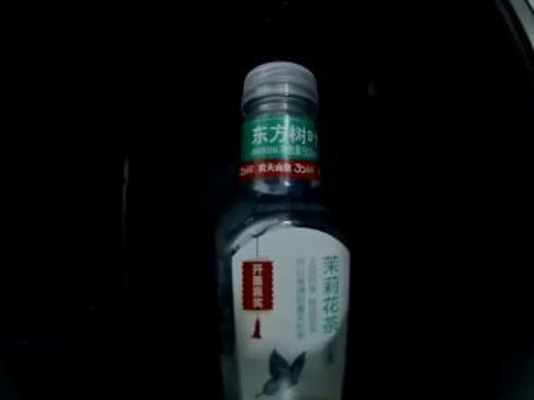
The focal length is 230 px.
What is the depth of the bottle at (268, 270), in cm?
9.3
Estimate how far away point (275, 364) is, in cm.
7.2
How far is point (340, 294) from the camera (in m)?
0.084
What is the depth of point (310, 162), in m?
0.097
